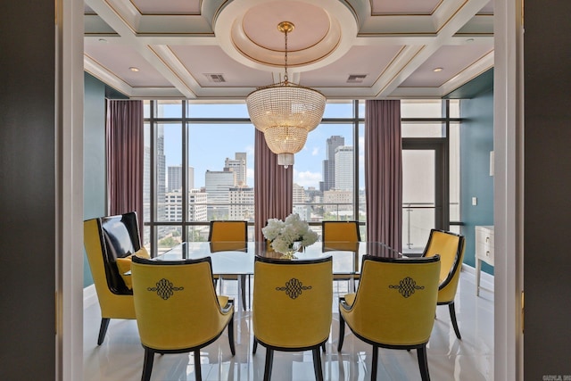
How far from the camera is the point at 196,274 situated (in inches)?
63.3

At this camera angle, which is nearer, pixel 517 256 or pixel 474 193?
pixel 517 256

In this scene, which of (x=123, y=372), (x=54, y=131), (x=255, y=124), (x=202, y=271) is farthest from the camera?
(x=255, y=124)

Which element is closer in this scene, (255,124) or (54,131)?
(54,131)

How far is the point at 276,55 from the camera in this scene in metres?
2.94

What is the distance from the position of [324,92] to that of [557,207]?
152 inches

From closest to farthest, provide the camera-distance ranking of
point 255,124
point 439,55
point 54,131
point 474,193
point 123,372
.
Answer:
point 54,131
point 123,372
point 255,124
point 439,55
point 474,193

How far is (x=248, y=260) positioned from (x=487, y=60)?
3522 mm

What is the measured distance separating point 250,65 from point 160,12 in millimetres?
935

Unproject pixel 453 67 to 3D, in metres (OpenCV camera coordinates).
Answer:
(2.11, -1.54, 3.48)

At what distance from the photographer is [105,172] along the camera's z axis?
4.05 metres

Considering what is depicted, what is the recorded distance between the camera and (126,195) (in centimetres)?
454

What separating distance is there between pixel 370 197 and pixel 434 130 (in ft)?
5.42

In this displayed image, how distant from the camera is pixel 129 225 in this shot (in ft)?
9.42

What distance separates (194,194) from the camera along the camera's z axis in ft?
15.8

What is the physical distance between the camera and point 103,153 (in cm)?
386

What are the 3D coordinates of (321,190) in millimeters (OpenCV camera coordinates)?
(621, 0, 4766)

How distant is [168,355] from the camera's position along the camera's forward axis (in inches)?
88.9

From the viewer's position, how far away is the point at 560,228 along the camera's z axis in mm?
636

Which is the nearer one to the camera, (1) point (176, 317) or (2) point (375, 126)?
(1) point (176, 317)

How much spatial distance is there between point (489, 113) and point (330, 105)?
7.45 ft

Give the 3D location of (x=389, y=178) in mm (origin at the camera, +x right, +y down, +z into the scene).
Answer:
(1712, -191, 4566)

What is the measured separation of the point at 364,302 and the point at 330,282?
25cm
